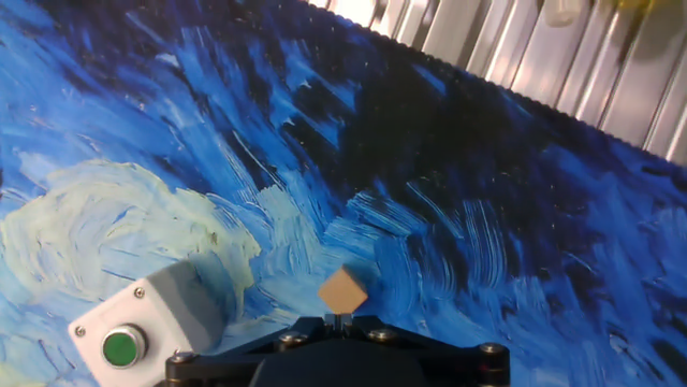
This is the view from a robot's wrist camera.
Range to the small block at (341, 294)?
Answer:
Depth: 38 centimetres.
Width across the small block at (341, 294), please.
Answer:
Approximately 3 centimetres.
